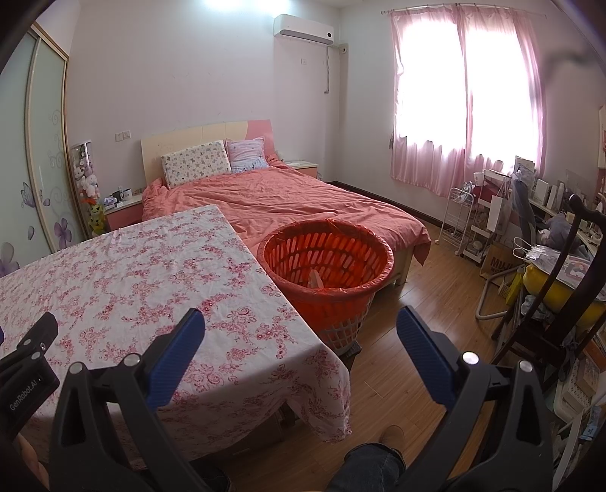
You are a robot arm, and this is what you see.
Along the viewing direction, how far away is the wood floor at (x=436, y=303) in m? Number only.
1.29
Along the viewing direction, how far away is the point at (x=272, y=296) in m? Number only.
0.34
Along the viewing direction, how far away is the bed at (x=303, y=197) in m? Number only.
1.56
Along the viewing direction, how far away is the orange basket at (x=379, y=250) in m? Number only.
0.50
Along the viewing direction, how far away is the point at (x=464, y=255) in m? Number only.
1.76
